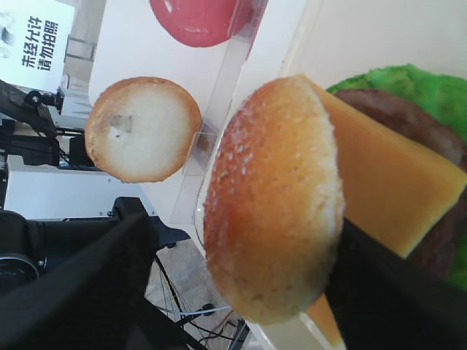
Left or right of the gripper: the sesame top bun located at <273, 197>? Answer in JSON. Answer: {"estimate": "right"}
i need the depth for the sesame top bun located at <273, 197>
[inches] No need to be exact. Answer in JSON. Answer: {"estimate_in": 4}
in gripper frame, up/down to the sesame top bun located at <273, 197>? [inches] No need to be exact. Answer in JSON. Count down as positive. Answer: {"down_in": -1}
